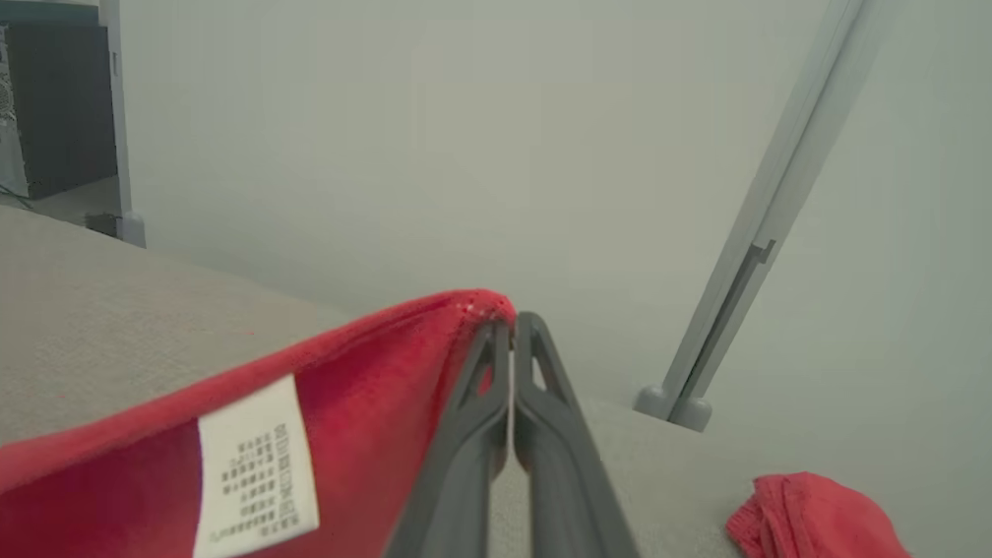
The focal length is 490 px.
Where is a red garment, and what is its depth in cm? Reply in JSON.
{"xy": [809, 529], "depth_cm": 28.0}
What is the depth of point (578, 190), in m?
0.660
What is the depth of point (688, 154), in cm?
61.3
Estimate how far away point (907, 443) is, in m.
0.685
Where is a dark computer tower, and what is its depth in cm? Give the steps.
Location: (35, 62)
Opposite edges: (28, 23), (40, 197)
Size in the image = sqrt((40 - 28)**2 + (197 - 23)**2) = 174 px
Physical size ~ 46.0 cm
Distance = focal length * physical size / size in the image = 490 * 46.0 / 174 = 129.5 cm
